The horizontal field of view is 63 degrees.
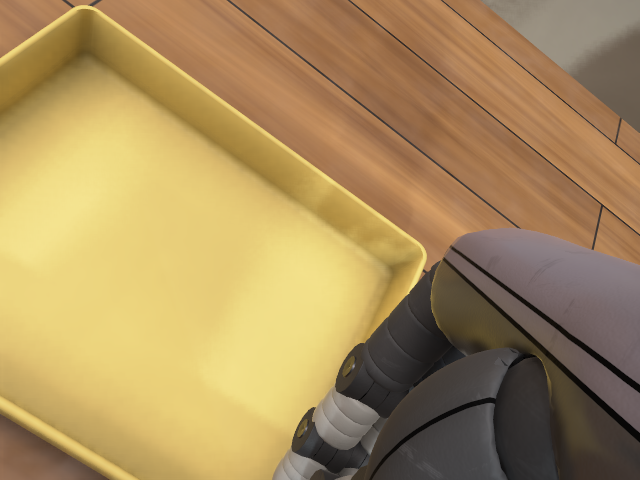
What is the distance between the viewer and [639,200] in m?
0.543

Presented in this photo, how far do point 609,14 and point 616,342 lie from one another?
2.130 m

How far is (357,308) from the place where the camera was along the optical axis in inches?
13.60

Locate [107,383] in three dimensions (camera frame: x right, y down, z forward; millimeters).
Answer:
(-109, 73, 266)

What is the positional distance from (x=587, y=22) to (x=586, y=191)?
5.443 ft

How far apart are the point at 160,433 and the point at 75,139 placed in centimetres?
17.8

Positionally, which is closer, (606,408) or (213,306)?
(606,408)

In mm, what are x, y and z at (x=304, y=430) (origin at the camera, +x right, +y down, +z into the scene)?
(-5, 56, 153)

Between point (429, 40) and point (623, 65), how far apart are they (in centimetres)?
175.8

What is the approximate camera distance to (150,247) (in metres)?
0.304

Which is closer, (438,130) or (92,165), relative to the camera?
(92,165)

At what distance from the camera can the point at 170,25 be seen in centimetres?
38.2

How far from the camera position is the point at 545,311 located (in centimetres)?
7.7

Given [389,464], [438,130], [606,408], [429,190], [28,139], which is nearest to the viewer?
[606,408]

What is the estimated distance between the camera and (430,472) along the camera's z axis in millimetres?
77

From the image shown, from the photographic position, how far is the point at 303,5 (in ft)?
1.478

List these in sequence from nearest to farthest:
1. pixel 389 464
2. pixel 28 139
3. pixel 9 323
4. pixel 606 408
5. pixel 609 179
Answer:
pixel 606 408 → pixel 389 464 → pixel 9 323 → pixel 28 139 → pixel 609 179

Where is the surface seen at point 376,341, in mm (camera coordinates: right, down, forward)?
(15, 27, 140)

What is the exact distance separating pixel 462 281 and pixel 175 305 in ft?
0.732

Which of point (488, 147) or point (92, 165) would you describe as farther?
point (488, 147)

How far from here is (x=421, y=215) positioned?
40.8cm

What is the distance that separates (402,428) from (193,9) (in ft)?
1.281

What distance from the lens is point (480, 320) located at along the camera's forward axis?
3.70 inches
